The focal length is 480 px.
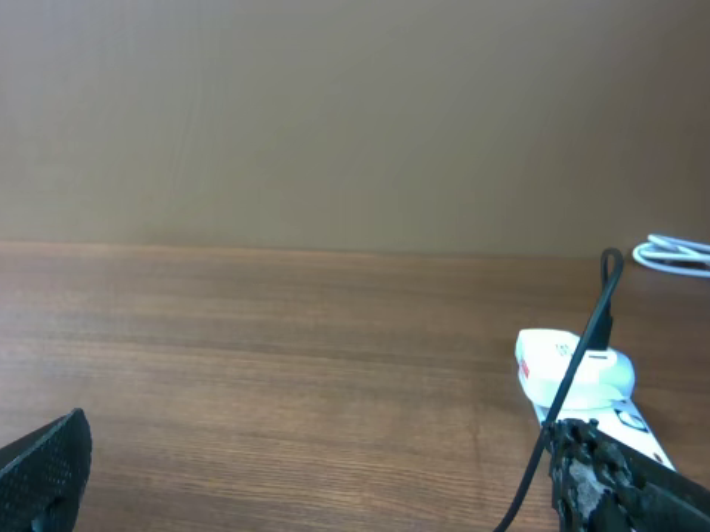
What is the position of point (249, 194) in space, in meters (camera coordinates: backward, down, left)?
(-0.623, -0.094, 0.140)

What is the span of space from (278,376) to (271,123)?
32.5 centimetres

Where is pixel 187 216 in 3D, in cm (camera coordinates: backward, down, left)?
(-63.9, -6.7, 22.9)

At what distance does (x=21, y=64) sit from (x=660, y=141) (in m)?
0.77

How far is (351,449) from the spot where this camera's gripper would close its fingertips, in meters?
0.26

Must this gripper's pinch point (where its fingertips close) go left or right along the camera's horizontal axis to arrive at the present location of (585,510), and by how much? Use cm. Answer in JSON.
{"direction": "right", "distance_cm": 4.7}

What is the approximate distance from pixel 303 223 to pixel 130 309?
0.802 feet

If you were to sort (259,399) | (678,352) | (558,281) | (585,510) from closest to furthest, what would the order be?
(585,510)
(259,399)
(678,352)
(558,281)

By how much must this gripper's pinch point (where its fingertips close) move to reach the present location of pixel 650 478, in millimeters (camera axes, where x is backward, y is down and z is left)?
(23, -4, -49)

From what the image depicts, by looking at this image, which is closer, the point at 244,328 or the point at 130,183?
the point at 244,328

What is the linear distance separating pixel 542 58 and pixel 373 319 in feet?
1.13

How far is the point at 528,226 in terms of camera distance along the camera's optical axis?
62.8 cm

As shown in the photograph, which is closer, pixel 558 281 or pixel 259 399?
pixel 259 399

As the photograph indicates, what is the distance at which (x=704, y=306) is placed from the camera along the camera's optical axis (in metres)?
0.53

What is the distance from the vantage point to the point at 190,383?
39.2 cm

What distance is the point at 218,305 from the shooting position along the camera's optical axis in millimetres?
510

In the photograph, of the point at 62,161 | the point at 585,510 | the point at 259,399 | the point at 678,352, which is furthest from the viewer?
the point at 62,161

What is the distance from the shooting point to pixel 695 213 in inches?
24.14

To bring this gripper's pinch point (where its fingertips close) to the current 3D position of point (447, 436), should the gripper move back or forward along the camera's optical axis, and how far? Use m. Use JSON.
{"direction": "forward", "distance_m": 0.255}

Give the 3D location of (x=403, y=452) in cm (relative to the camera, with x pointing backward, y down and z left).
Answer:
(-33.3, 12.9, -3.3)

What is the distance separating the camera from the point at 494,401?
0.39 meters

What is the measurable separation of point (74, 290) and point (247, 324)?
0.736 ft

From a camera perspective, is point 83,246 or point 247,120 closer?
point 247,120

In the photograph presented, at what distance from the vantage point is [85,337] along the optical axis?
448 millimetres

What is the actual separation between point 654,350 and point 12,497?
0.50 metres

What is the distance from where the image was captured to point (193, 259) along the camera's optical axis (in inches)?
24.29

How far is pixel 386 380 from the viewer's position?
40.4cm
